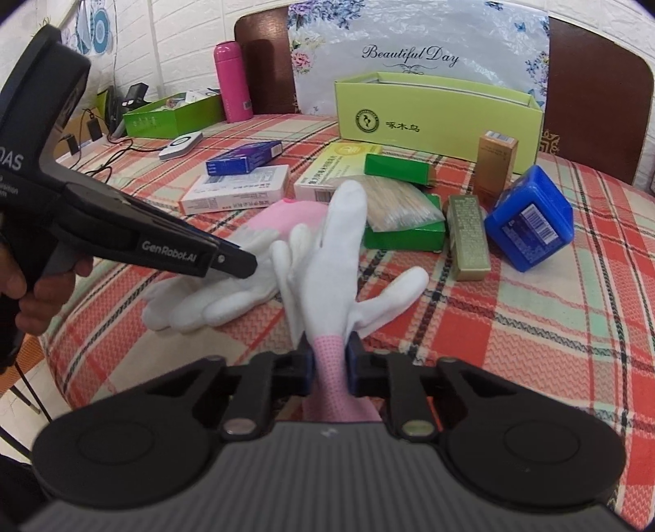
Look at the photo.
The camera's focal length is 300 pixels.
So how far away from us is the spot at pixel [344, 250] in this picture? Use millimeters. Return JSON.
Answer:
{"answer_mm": 154}
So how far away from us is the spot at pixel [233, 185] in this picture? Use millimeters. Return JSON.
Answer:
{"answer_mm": 296}
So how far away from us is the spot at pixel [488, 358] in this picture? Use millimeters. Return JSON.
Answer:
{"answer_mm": 152}
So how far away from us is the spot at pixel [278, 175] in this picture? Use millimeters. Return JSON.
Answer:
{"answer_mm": 304}
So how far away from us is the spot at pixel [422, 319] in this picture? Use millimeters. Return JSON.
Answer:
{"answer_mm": 178}
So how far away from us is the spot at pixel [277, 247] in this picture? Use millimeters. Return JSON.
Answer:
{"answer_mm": 198}
